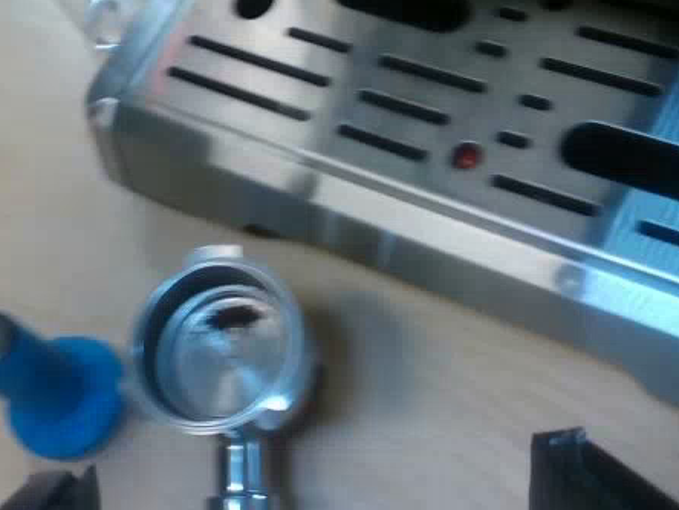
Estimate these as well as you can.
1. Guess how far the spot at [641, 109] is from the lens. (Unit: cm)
31.6
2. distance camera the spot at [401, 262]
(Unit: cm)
33.5
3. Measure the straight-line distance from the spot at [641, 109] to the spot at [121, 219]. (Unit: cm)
22.1
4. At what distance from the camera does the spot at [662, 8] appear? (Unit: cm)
33.2
